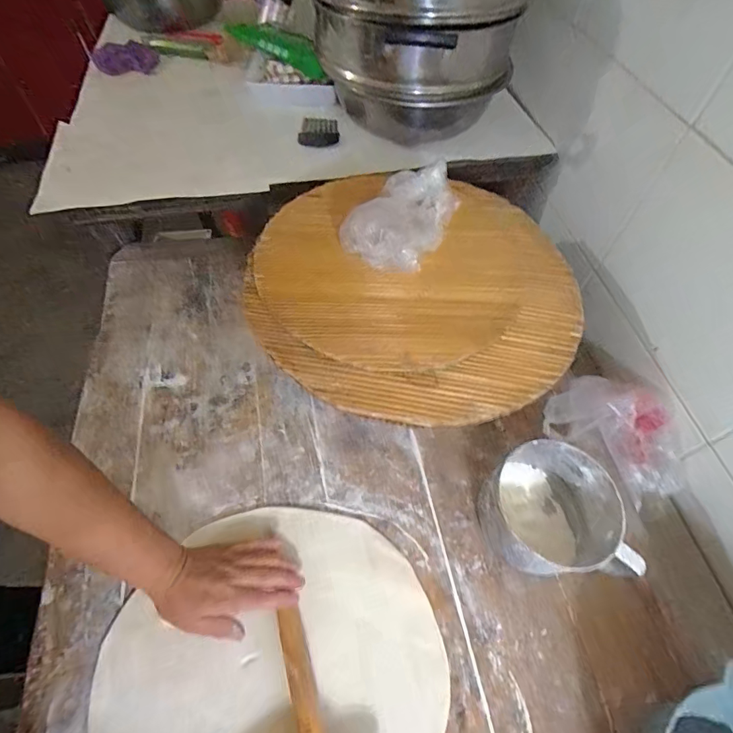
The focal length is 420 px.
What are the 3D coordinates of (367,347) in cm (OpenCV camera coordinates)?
(0.1, -2.2, 48.6)

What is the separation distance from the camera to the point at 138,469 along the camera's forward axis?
0.57 meters

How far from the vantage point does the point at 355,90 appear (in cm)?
71.5

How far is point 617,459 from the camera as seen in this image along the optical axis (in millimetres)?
630

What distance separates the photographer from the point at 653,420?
1.993 ft

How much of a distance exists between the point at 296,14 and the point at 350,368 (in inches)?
34.97

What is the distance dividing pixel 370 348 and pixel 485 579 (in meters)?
0.31

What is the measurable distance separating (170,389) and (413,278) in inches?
15.62

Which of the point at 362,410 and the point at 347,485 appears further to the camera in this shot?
the point at 347,485

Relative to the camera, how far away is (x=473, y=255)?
1.900 feet

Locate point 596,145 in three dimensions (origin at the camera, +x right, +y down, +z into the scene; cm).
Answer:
(39.0, -37.4, 70.8)

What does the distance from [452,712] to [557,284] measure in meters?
0.53

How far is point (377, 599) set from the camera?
0.50 m

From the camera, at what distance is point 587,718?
44.6cm

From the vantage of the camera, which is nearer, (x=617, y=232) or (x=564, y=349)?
(x=564, y=349)

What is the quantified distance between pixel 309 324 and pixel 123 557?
1.025ft

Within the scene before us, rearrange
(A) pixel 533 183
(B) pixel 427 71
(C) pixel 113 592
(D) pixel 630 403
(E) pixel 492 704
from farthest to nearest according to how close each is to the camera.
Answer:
(A) pixel 533 183
(B) pixel 427 71
(D) pixel 630 403
(C) pixel 113 592
(E) pixel 492 704

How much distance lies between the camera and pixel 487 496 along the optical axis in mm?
509

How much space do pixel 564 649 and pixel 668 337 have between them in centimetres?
45.2

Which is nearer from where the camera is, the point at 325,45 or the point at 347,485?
the point at 347,485

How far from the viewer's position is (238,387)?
63.6 centimetres

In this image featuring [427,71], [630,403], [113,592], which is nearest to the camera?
[113,592]

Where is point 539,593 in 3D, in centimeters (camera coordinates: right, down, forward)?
(20.6, 27.2, 49.9)
